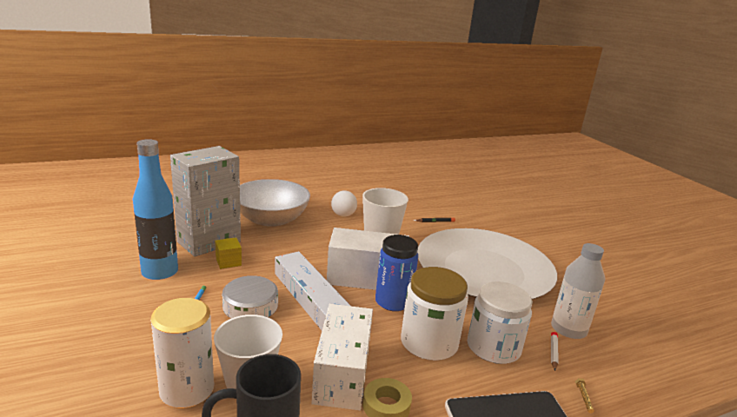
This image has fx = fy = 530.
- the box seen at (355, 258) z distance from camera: 0.889 m.
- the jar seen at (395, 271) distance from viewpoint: 0.822 m.
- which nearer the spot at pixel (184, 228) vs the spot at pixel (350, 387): The spot at pixel (350, 387).
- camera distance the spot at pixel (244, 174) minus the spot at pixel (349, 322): 0.618 m.
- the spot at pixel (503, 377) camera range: 0.743 m.
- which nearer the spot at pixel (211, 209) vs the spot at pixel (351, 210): The spot at pixel (211, 209).
